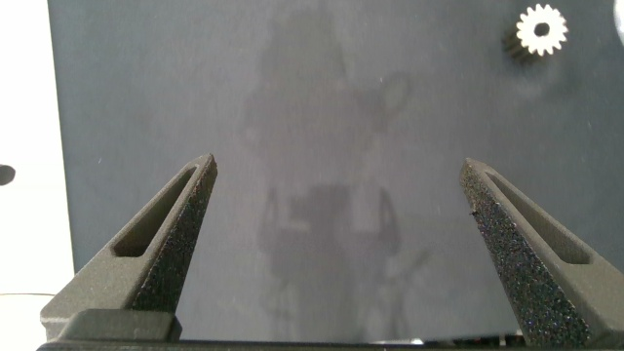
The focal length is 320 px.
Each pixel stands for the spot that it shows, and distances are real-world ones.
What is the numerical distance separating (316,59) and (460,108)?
14.5 centimetres

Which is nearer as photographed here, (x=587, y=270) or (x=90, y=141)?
(x=587, y=270)

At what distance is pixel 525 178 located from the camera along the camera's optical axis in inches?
11.67

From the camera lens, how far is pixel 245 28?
12.11 inches

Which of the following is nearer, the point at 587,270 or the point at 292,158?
the point at 587,270

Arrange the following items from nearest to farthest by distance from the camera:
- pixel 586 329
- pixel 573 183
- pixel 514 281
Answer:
pixel 586 329
pixel 514 281
pixel 573 183

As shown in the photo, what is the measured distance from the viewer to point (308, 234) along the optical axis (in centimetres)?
30.6

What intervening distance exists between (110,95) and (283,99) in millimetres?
173

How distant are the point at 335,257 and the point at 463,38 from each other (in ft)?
0.795

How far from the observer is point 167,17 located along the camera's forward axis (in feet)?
1.019

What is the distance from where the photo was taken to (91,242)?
312 millimetres

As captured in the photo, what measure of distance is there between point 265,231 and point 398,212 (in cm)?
12.9

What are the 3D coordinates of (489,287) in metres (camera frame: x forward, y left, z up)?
(0.298, -0.169, -0.106)

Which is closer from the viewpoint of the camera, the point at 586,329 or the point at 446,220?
the point at 586,329

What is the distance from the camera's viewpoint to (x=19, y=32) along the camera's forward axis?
31.7cm

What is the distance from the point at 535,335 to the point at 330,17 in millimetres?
299

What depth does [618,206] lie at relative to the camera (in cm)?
29.2

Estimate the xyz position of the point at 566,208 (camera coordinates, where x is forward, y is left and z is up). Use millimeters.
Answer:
(295, -240, -31)

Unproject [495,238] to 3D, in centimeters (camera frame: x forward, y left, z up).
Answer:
(10.0, -5.9, -2.0)

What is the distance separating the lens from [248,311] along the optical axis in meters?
0.308

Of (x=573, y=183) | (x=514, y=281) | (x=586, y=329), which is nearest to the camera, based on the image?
(x=586, y=329)

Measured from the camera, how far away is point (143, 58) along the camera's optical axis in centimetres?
31.1

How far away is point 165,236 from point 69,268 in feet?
1.043
